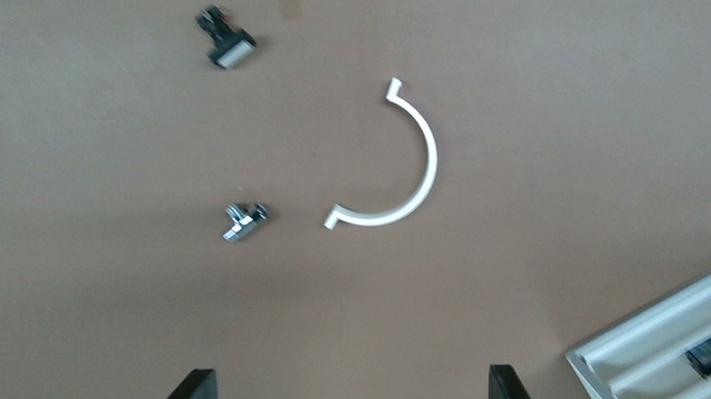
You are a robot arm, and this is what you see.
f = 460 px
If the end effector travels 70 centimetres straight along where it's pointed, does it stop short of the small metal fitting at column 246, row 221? no
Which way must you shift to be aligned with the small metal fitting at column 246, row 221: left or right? That's left.
